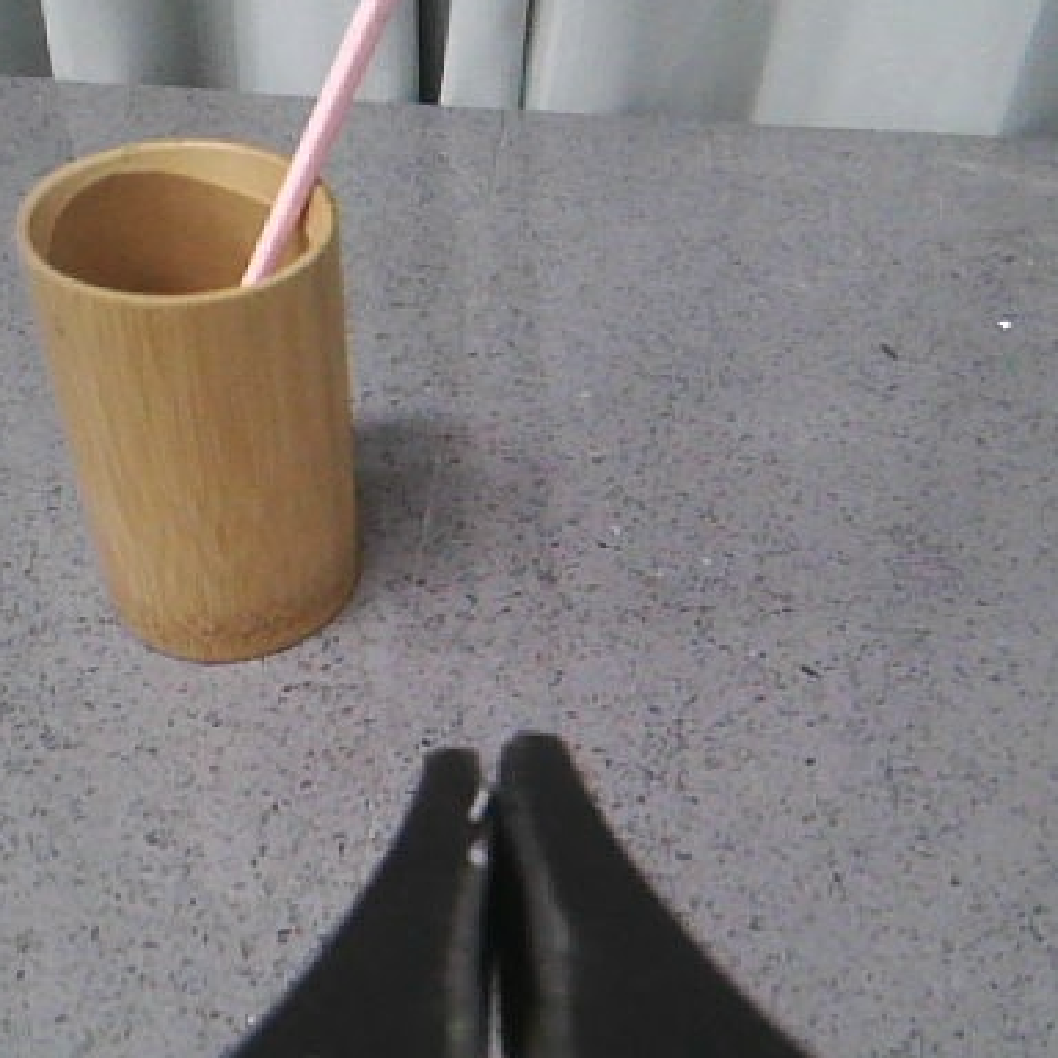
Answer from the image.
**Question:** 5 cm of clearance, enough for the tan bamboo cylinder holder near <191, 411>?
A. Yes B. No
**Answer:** B. No

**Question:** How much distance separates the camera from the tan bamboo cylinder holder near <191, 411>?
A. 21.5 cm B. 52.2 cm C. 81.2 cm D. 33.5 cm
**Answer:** D. 33.5 cm

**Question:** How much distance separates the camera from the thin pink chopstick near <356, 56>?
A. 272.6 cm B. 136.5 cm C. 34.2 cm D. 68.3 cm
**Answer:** C. 34.2 cm

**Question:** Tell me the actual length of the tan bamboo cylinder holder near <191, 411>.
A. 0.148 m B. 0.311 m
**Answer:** A. 0.148 m

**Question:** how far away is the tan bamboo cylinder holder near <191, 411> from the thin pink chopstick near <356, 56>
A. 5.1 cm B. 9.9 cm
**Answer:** B. 9.9 cm

